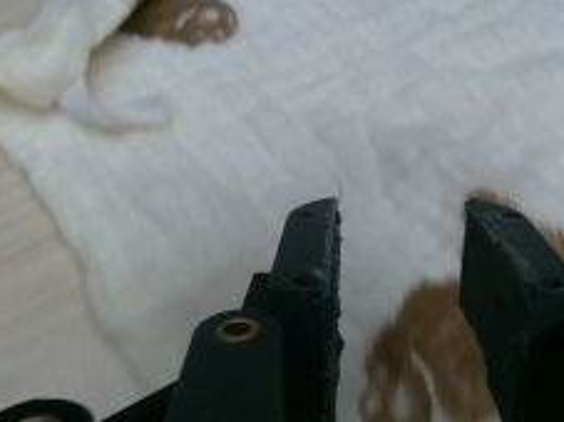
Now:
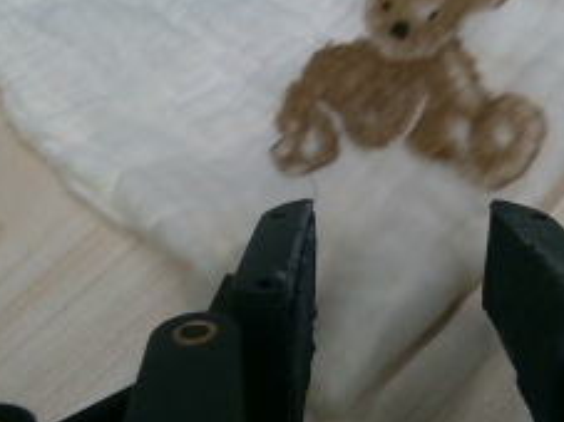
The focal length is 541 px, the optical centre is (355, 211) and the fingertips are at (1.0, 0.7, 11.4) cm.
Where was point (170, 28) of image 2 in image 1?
[264, 230]
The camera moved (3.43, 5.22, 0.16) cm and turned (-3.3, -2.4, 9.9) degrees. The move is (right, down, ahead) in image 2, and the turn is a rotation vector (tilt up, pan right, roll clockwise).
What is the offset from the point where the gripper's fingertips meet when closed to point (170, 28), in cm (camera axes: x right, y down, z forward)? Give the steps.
Match in image 1: (264, 230)
Lens distortion: small
With the camera's turn undone = (264, 230) rotated by (3.3, 2.4, -9.9) degrees = (289, 212)
Shift in y = 212 - 28 = 184 px
Pixels from centre = 212 - 211 = 1 px
Depth = (focal length × move down - pixels from centre × move ahead) / shift = (541 × 5.22 - 1 × 0.16) / 184 = (2824.02 - 0.16) / 184 = 2823.86 / 184 = 15.3 cm
Right of the camera = (x - centre x) × depth / focal length = (170 - 355) × 15.3 / 541 = -5.2 cm
Down from the camera = (y - centre y) × depth / focal length = (28 - 211) × 15.3 / 541 = -5.2 cm
Offset = (right, down, depth) - fingertips = (-5.2, -5.2, 15.3) - (1.0, 0.7, 11.4) = (-6.2, -5.9, 3.9) cm
If I closed now, would that point be between the fingertips? no
